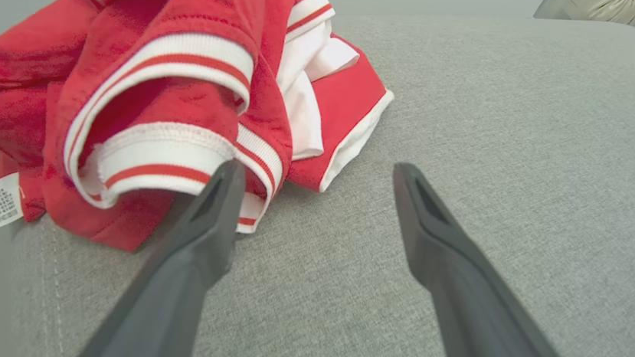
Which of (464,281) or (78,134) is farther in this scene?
(78,134)

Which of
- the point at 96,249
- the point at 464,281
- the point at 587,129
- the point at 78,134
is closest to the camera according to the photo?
the point at 464,281

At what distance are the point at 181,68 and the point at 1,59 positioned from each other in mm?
100

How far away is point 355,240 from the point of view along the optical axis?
21.0 centimetres

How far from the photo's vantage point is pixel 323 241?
208 millimetres

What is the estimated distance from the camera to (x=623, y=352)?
0.193 m

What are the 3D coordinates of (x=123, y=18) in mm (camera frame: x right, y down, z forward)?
(-76, -63, 142)

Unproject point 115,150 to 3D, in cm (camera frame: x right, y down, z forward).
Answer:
(-7.1, -1.0, 12.9)

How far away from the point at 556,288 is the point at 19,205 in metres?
0.294

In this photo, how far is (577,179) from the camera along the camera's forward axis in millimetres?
284

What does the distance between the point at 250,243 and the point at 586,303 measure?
0.616 ft

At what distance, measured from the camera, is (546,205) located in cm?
25.4

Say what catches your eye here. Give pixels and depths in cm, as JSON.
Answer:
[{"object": "small white label", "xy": [1, 199], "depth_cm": 18.9}, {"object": "clothing", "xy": [174, 82], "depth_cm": 12.6}, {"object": "seat", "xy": [543, 174], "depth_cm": 27.8}]

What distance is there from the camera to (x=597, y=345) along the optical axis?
0.192m

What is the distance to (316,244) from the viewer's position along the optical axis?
0.675 feet

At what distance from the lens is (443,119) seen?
307mm

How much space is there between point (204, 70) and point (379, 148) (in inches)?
6.51

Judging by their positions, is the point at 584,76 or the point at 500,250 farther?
the point at 584,76
